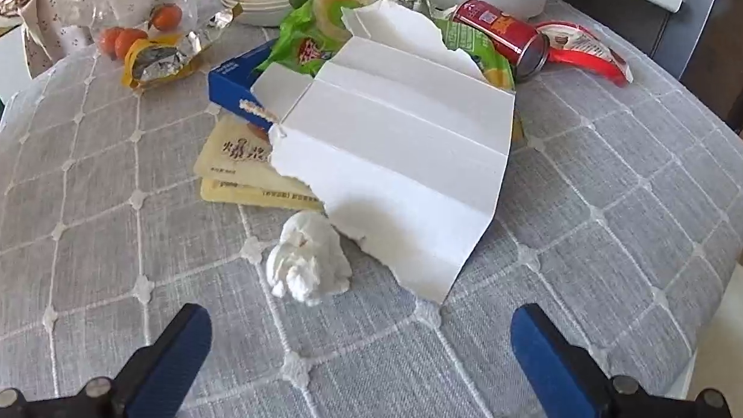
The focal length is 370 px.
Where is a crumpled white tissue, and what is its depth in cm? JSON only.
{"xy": [310, 263], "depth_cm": 16.0}
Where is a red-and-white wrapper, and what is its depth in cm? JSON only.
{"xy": [587, 52], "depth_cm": 28.1}
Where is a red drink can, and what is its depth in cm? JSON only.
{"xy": [502, 34], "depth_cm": 28.1}
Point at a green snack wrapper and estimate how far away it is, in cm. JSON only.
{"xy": [316, 31], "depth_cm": 25.1}
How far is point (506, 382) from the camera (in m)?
0.15
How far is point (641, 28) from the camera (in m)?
0.45
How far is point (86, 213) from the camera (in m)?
0.21
